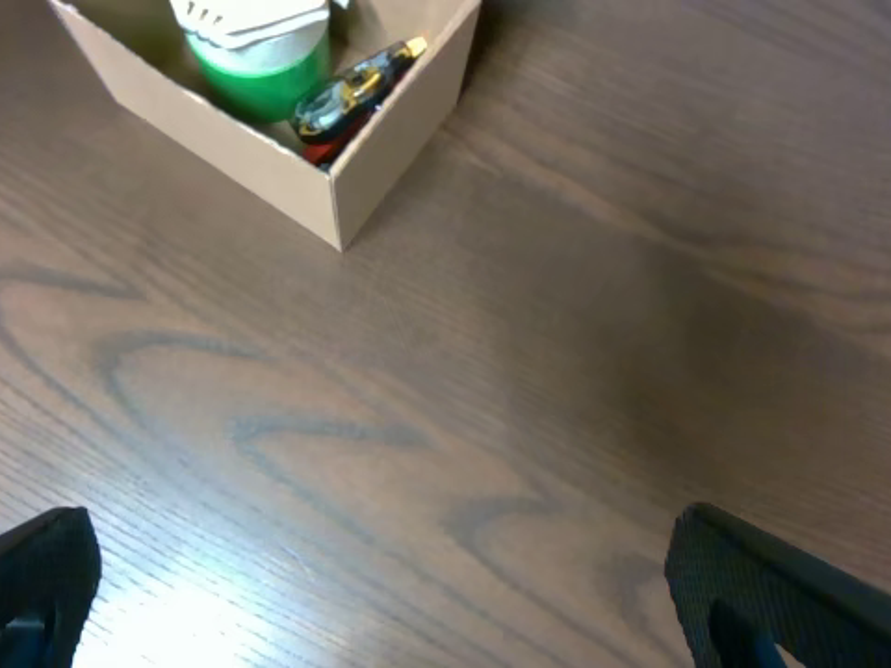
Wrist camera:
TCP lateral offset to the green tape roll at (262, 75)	Left 0.07m
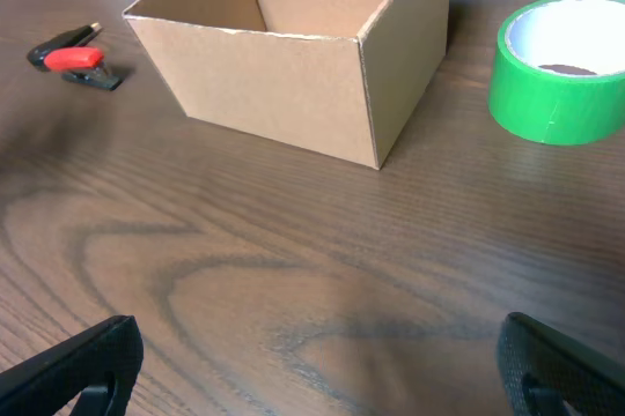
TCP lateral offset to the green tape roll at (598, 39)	Right 0.19m
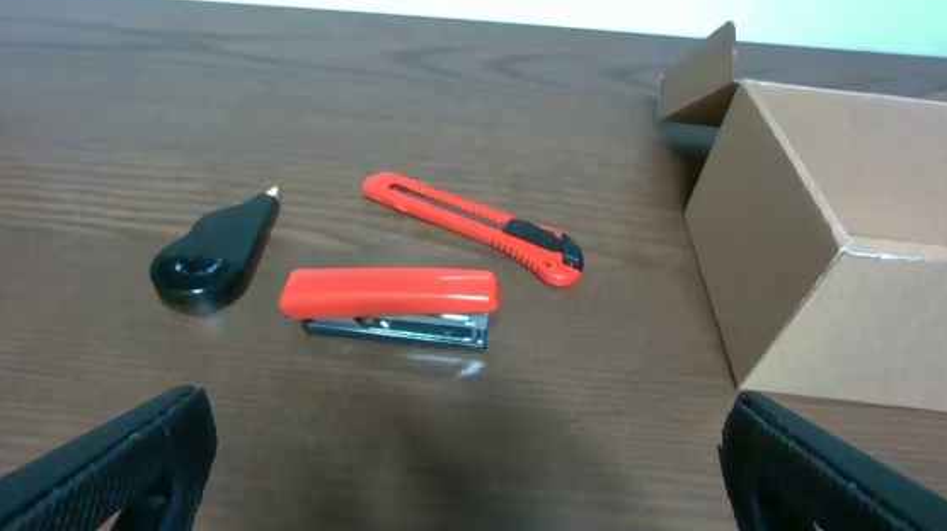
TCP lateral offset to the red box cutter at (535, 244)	Right 0.04m
